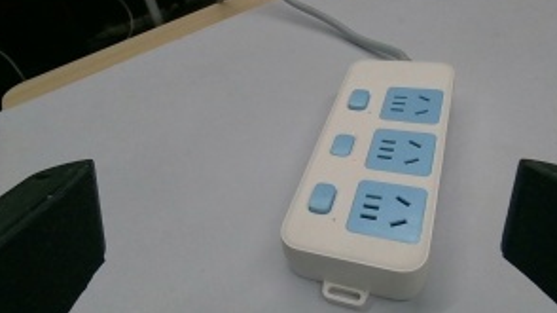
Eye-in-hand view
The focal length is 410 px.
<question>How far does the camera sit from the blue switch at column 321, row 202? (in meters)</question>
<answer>0.211m.</answer>
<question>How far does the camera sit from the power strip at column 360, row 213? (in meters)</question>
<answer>0.203m.</answer>
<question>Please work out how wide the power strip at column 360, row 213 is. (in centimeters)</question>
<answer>6.9cm.</answer>
